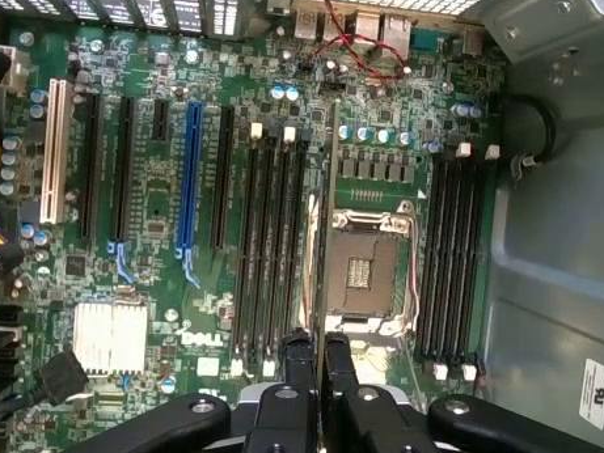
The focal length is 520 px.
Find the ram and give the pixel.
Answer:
(320, 266)

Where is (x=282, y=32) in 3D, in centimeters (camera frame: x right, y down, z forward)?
(-1.2, -12.1, 31.4)

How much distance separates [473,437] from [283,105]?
263 millimetres

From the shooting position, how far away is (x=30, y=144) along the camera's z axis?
11.99 inches

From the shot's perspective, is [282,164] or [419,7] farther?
[282,164]

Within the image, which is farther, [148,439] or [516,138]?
[516,138]

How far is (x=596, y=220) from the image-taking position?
10.52 inches

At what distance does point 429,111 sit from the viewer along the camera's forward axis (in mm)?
348

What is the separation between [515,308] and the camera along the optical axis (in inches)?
13.13

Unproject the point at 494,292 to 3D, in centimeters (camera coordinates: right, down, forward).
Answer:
(13.0, 4.4, 35.6)

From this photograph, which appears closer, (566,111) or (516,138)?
(566,111)

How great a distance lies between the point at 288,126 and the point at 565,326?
195mm

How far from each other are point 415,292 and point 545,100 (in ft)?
0.474

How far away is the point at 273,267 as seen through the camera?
0.335 m

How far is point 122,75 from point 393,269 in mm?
215

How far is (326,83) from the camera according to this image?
326 mm

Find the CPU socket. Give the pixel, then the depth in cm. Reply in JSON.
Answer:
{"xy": [364, 270], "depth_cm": 34.7}

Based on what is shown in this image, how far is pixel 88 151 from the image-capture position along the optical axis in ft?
0.993

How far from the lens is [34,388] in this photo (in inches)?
10.31
